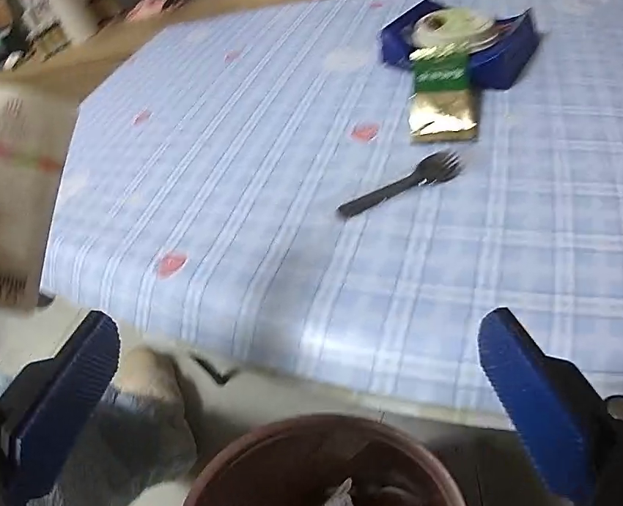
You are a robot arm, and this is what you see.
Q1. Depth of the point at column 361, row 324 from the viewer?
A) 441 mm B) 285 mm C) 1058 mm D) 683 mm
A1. B

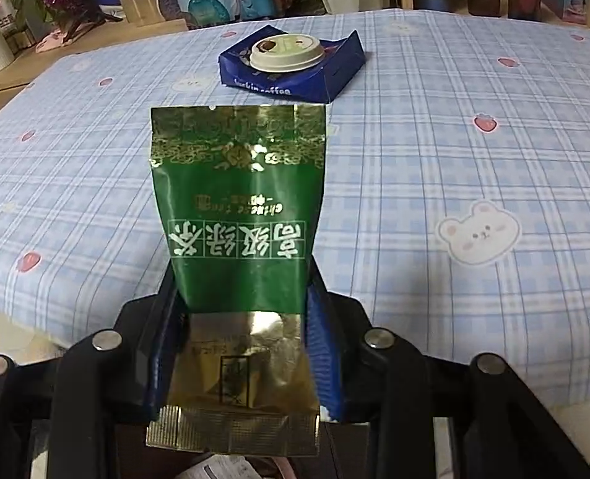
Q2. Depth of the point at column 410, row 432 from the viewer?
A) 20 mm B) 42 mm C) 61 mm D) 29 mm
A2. C

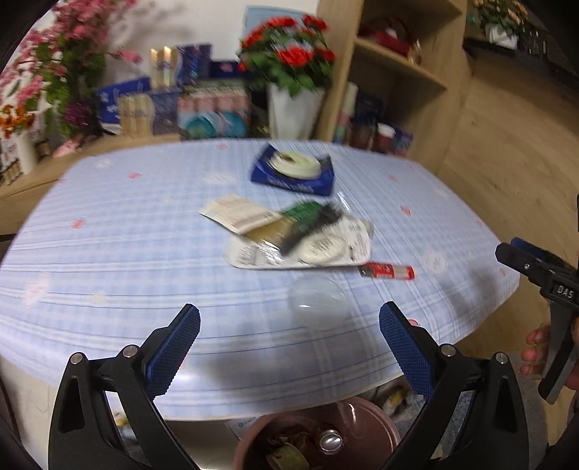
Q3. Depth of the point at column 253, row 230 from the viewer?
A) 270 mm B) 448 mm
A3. A

